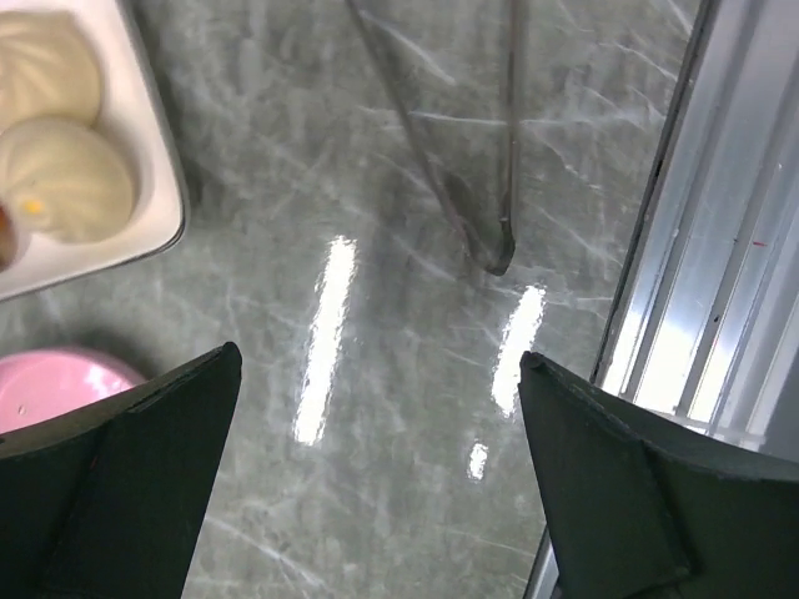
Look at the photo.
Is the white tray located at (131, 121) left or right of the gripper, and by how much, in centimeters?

12.9 centimeters left

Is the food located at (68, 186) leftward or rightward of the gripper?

left

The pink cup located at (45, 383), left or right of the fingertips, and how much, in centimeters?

19.1 centimeters left

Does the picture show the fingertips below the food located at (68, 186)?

yes

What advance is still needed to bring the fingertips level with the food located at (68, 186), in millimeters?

about 89 millimeters

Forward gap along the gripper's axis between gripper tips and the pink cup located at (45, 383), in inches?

about 2.1 inches

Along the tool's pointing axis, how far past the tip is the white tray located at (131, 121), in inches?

about 5.6 inches

